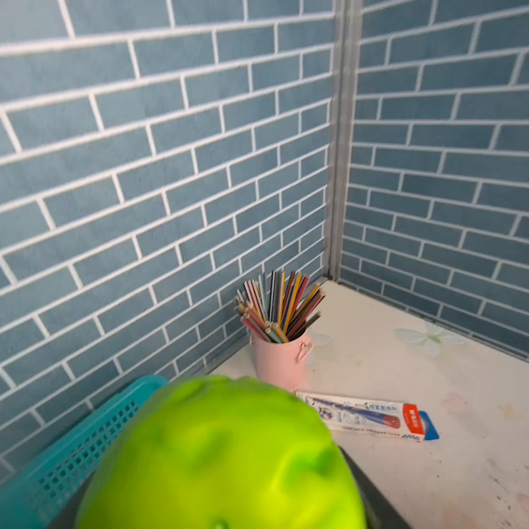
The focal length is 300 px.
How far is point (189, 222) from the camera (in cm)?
47.8
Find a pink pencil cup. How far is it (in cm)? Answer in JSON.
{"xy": [280, 359], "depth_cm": 48.1}
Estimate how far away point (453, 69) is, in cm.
46.4
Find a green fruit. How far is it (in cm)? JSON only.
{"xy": [259, 486], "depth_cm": 5.6}
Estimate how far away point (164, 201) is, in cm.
43.6
